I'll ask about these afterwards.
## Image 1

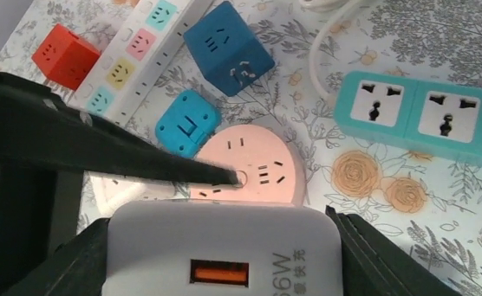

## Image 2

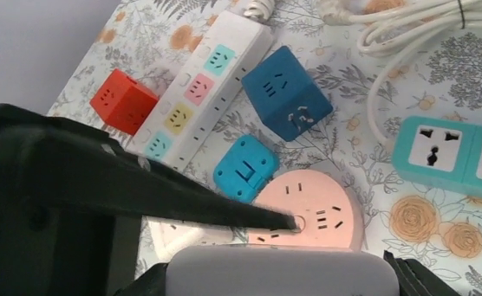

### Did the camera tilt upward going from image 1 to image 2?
yes

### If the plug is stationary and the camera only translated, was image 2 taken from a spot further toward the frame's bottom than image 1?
no

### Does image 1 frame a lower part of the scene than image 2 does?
yes

